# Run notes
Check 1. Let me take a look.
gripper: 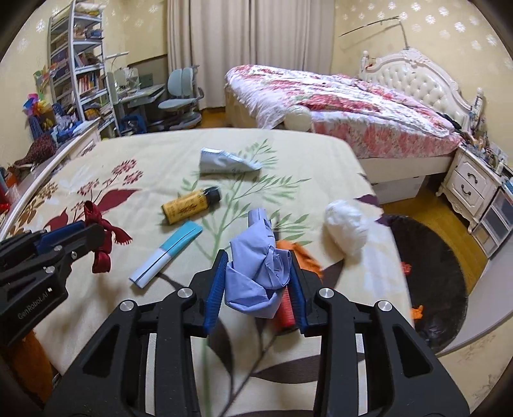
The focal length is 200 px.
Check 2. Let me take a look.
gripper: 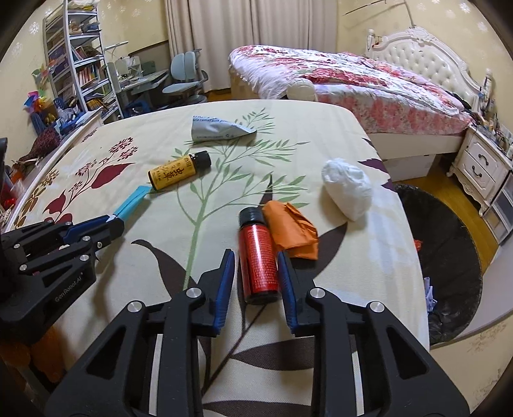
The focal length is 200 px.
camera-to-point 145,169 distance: 23.3 centimeters.
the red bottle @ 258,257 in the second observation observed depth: 11.9 centimeters.
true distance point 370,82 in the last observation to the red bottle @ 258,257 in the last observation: 92.4 centimeters.
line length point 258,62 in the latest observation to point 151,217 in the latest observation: 113.3 centimeters.
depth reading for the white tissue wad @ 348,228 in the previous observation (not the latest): 17.1 centimeters.
